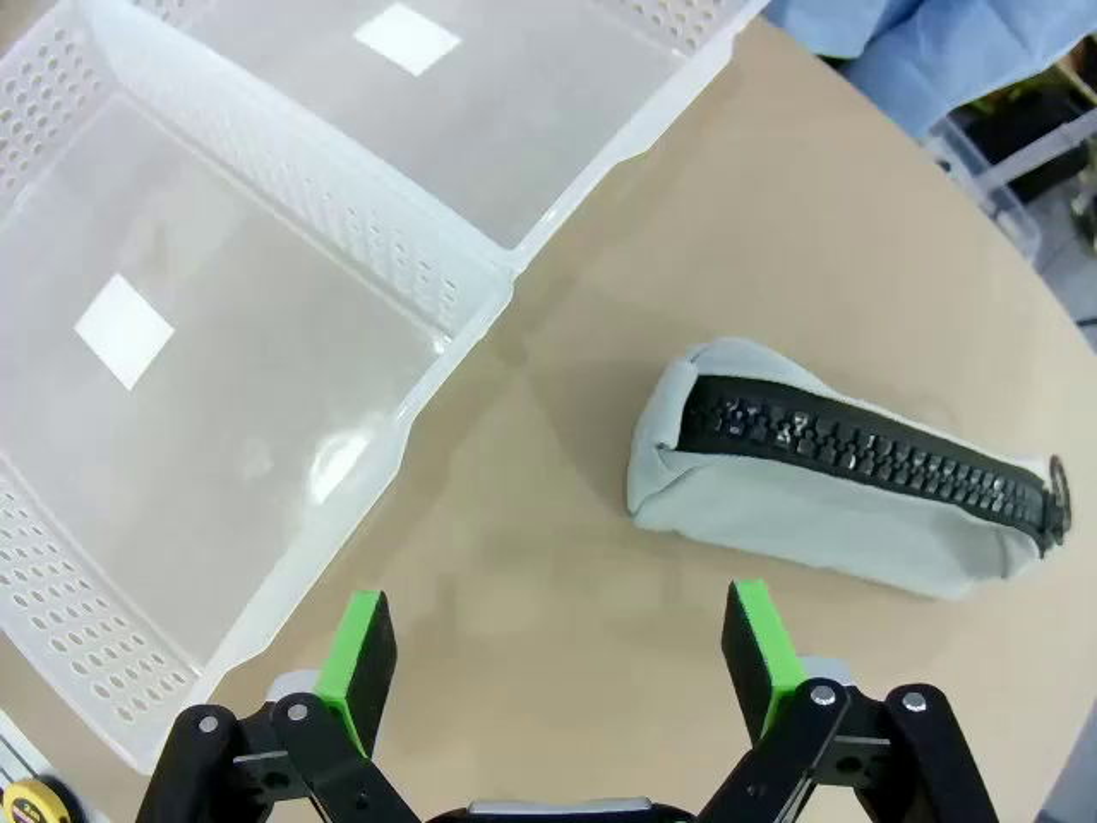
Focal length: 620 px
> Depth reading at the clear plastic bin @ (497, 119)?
It's 0.284 m away.
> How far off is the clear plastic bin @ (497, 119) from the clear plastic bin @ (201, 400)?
Somewhere around 0.194 m.
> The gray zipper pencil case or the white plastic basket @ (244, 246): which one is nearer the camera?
The gray zipper pencil case, I think.
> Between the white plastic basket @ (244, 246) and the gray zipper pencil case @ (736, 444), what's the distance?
It's about 0.229 m.
